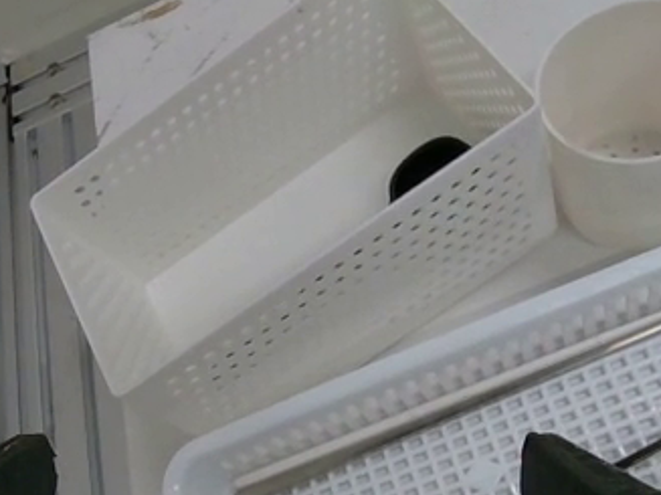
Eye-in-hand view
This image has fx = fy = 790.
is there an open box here Yes.
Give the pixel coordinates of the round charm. Not in the image.
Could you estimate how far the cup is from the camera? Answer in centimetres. 36.5 centimetres.
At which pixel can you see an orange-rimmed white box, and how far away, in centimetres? Not in frame.
